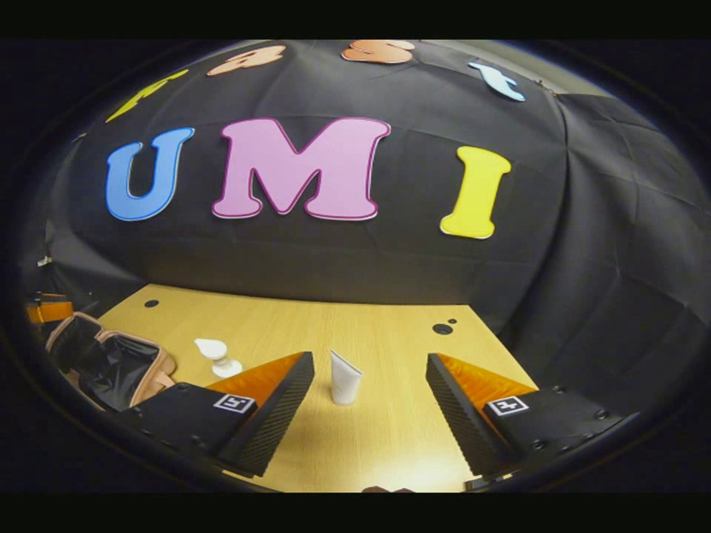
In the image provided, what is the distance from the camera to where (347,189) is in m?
0.437

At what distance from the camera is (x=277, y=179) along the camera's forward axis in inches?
16.05

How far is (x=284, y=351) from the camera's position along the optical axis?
0.418m

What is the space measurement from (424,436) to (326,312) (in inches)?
16.35

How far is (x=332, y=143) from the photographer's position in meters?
0.377

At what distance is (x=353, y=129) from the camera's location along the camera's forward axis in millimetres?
360

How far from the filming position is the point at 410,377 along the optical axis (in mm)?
368

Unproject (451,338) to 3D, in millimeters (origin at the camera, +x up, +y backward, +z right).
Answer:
(-199, -490, 236)

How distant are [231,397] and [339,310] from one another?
520 millimetres

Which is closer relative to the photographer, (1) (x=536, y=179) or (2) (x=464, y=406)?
(2) (x=464, y=406)

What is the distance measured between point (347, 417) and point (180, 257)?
0.614 metres

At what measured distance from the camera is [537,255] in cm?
54.9

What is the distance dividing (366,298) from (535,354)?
686 millimetres

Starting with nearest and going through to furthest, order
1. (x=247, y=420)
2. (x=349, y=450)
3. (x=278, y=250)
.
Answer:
(x=247, y=420)
(x=349, y=450)
(x=278, y=250)

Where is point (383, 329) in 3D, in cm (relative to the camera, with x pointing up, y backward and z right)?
(-17.1, -51.8, 6.6)

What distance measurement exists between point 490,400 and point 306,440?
0.973ft

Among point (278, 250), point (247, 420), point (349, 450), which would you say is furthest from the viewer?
point (278, 250)

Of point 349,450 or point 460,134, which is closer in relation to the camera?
point 349,450

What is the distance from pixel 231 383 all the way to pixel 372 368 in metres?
0.354

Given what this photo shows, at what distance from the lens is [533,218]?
47.9cm

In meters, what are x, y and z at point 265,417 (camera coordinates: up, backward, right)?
(-0.068, -0.063, -0.038)

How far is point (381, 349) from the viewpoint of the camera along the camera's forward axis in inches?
17.71

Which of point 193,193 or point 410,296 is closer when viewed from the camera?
point 193,193
